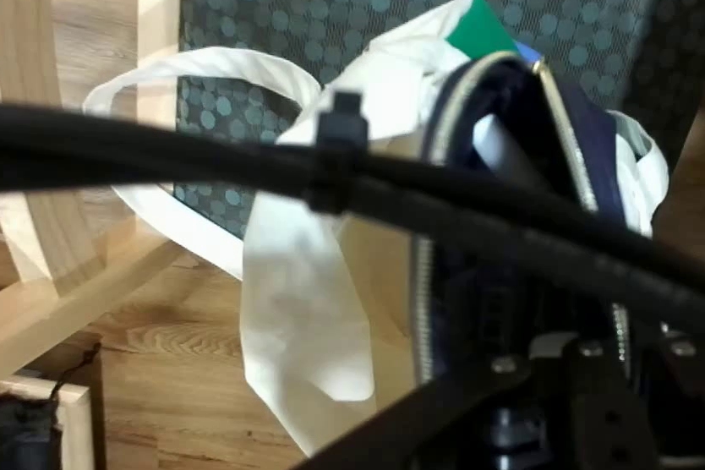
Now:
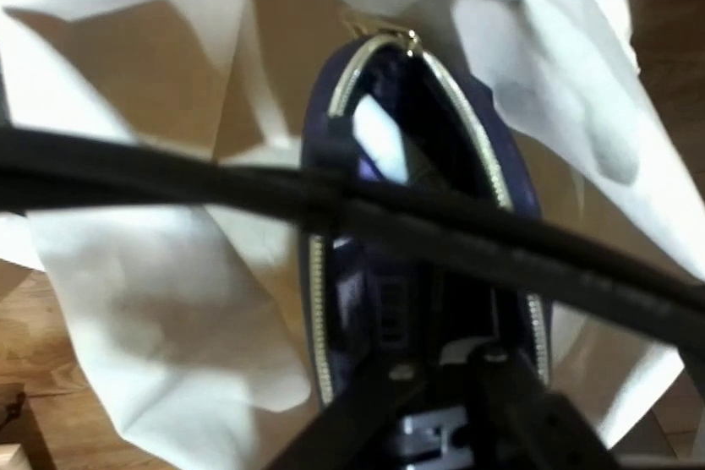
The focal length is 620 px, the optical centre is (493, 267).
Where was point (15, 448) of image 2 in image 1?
[84, 390]
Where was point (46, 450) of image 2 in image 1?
[102, 398]
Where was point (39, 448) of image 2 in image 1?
[97, 395]
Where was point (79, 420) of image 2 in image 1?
[136, 378]
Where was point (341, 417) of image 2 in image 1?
on the gripper
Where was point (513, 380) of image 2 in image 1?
on the gripper
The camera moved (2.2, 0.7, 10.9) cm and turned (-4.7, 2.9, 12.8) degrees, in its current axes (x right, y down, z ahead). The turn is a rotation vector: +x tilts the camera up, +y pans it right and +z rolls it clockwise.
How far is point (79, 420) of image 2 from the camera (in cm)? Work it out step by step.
Same point in image 1: (136, 378)
Lens distortion: small
Without the rotation = (136, 378) rotated by (4.7, -2.9, -12.8) degrees = (128, 410)
Disparity in x = 128 - 79 = 49 px
Pixels from centre = 128 - 493 = -365 px
Depth = (focal length * move right - pixels from centre * move ahead) / disparity = (620 * 2.2 - (-365) * 10.9) / 49 = (1364 - (-3978.5)) / 49 = 5342.5 / 49 = 109.0 cm
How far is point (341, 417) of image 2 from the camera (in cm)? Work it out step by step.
Same point in image 1: it moves with the camera, so can't triangulate
Depth by eye: about 10.5 cm
